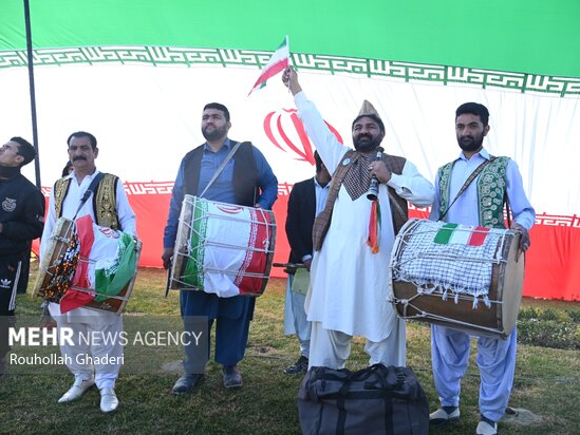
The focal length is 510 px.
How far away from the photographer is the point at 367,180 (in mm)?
2839

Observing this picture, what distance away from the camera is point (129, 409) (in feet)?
10.0

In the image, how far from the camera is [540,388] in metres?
3.58

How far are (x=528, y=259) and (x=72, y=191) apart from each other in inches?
213

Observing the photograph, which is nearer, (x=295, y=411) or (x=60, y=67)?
(x=295, y=411)

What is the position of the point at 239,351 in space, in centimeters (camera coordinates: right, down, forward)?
(-35, 91, 348)

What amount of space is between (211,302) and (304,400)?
3.87 feet

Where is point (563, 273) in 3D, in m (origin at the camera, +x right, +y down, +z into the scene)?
(3.43, 0.71, 6.29)

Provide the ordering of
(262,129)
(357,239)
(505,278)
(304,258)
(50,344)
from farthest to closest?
(262,129), (50,344), (304,258), (357,239), (505,278)

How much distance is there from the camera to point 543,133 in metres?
6.09

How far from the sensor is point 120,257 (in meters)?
2.86

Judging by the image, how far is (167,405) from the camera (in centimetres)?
311

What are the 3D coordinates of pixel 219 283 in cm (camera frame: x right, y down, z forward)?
(-42, 39, 301)

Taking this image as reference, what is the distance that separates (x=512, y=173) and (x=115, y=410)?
2.66 metres

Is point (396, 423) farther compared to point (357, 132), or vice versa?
point (357, 132)

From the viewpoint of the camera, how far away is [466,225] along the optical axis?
2.61 m

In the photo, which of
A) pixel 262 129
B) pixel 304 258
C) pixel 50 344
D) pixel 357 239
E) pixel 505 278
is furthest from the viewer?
pixel 262 129

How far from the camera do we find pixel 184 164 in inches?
140

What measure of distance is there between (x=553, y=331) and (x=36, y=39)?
280 inches

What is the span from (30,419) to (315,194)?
2.33 m

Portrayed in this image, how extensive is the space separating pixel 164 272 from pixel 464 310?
18.1ft

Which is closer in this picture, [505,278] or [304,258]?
[505,278]

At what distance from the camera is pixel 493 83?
6026mm
